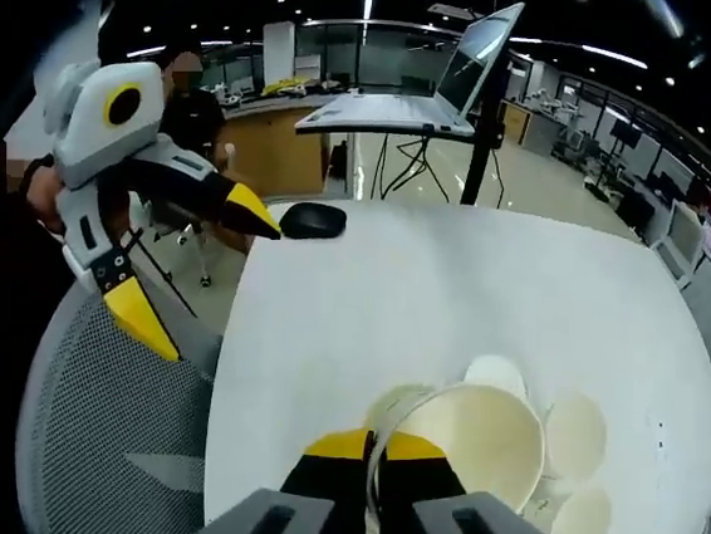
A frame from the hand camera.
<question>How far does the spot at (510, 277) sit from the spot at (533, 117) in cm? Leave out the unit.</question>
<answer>436.5</answer>
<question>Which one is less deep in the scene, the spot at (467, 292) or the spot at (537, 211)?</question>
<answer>spot at (467, 292)</answer>
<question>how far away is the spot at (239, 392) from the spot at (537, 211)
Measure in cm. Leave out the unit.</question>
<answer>247.4</answer>
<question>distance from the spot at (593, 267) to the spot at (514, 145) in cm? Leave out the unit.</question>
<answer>415.2</answer>
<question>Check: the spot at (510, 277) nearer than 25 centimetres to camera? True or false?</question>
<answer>false</answer>
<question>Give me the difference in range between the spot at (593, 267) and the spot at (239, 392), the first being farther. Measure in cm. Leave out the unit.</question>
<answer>14.7</answer>
